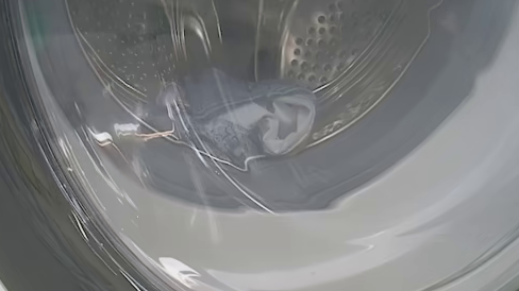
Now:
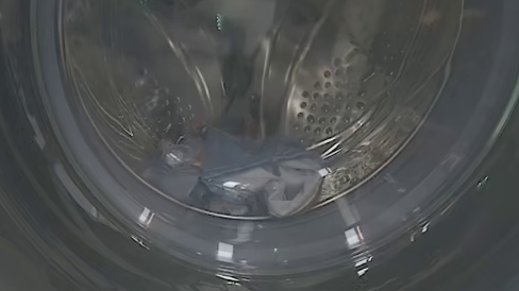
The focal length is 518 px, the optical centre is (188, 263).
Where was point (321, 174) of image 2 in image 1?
[314, 114]
